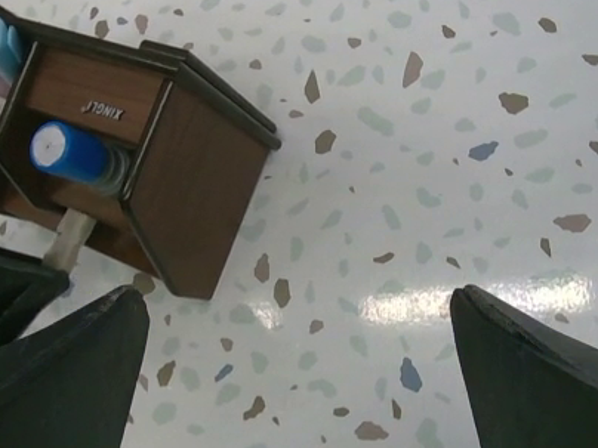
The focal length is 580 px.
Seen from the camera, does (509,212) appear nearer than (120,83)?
No

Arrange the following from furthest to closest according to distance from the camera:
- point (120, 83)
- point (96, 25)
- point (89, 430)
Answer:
point (96, 25) > point (120, 83) > point (89, 430)

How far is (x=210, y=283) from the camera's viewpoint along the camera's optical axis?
41.8 cm

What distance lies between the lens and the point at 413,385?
1.213ft

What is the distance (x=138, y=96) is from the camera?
32.2cm

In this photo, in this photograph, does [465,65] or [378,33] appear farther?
[378,33]

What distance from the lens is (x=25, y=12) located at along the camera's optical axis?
549mm

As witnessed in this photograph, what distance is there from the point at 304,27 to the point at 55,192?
0.22 meters

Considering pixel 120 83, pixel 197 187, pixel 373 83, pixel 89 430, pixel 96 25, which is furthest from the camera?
pixel 96 25

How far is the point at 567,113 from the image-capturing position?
375mm

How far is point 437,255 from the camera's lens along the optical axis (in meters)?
0.38

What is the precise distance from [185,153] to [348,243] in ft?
0.43

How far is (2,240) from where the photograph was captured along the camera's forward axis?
499 millimetres

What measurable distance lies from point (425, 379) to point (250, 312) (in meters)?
0.13

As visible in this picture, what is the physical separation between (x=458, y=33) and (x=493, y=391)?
343 mm

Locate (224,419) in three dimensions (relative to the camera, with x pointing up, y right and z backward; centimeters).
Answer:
(-13.6, -5.2, -40.4)

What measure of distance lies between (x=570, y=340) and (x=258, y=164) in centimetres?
33.8

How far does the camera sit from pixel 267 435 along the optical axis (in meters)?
0.39

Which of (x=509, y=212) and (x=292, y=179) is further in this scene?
(x=292, y=179)

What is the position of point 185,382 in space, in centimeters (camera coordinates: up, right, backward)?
(-11.4, -8.2, -41.9)

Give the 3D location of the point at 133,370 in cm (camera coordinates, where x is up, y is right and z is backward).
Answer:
(-3.6, -4.1, -14.4)

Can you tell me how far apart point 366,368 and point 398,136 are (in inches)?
6.32

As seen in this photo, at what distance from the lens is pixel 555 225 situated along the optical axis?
364 millimetres
